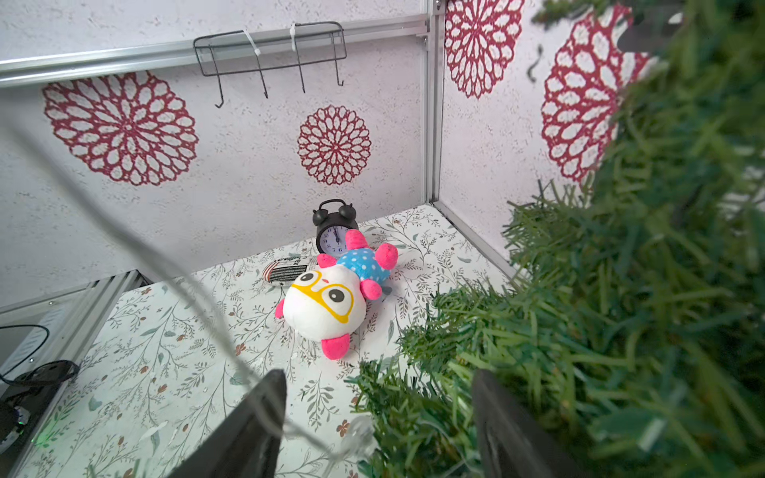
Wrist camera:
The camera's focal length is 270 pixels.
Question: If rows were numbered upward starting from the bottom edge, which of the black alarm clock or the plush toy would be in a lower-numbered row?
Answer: the plush toy

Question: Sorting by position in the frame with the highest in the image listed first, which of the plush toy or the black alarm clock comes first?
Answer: the black alarm clock

